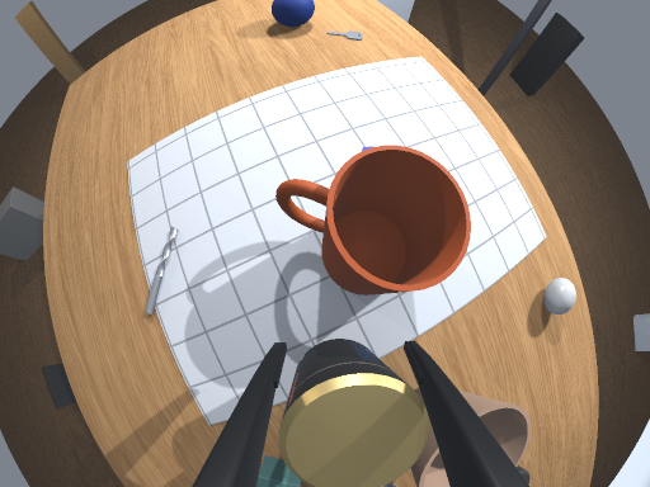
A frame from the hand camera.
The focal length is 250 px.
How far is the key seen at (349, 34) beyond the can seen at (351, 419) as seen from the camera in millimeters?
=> 199
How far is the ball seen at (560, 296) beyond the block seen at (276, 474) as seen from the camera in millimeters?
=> 35
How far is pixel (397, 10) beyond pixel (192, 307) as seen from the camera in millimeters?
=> 965
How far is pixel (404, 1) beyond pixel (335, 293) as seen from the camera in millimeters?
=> 882
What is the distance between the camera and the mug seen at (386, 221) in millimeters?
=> 223
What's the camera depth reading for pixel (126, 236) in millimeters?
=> 216
